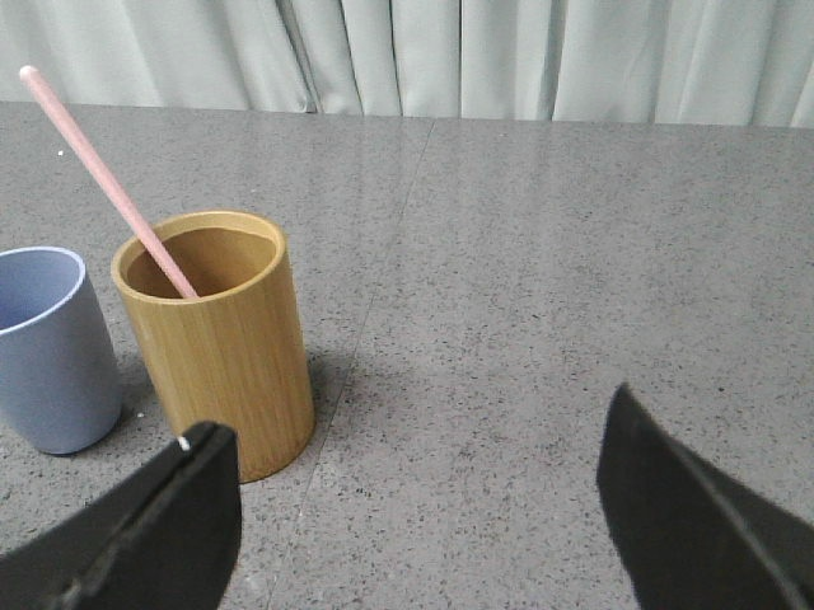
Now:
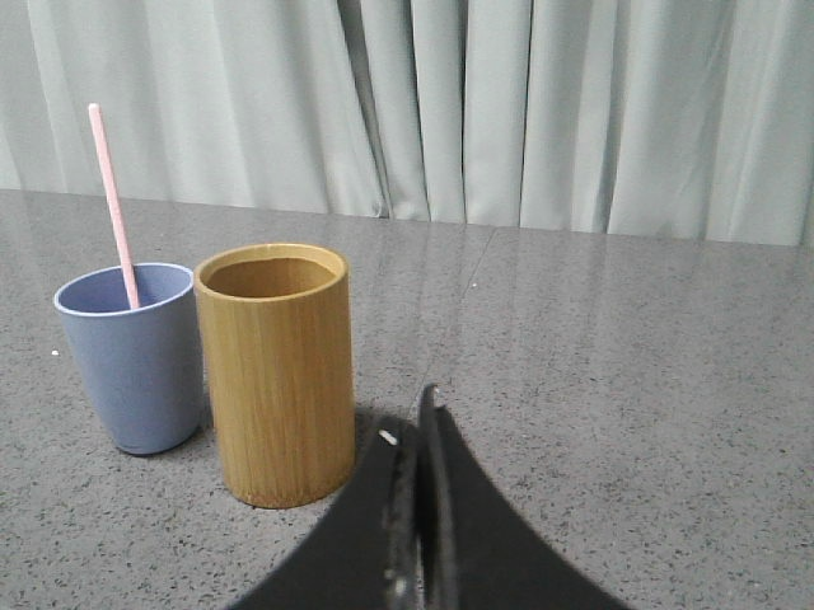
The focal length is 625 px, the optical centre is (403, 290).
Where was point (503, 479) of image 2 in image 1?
[445, 450]
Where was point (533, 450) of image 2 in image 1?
[475, 411]
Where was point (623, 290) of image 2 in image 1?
[568, 196]
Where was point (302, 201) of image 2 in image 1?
[216, 95]
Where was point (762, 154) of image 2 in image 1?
[717, 27]
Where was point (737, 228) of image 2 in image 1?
[687, 107]
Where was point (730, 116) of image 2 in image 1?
out of view
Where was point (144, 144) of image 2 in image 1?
[23, 37]
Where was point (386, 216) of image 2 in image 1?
[313, 111]
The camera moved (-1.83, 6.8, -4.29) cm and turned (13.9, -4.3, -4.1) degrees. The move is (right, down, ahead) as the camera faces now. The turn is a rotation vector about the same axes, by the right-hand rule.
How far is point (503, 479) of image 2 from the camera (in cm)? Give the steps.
Match in image 1: (445, 450)
Lens distortion: small
Without the rotation = (445, 450) rotated by (-13.9, 4.3, 4.1) degrees = (481, 633)
Shift in y = 633 - 479 = 154 px
Pixels from centre = 633 - 290 = 343 px
Depth = (focal length × move down - pixels from centre × move ahead) / shift = (625 × 6.8 - 343 × (-4.29)) / 154 = (4250 - (-1471.47)) / 154 = 5721.47 / 154 = 37.2 cm
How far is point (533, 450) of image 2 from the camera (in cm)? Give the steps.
Match in image 1: (475, 411)
Lens distortion: small
Without the rotation = (475, 411) rotated by (-13.9, 4.3, 4.1) degrees = (516, 589)
Shift in y = 589 - 450 = 139 px
Pixels from centre = 589 - 290 = 299 px
Depth = (focal length × move down - pixels from centre × move ahead) / shift = (625 × 6.8 - 299 × (-4.29)) / 139 = (4250 - (-1282.71)) / 139 = 5532.71 / 139 = 39.8 cm
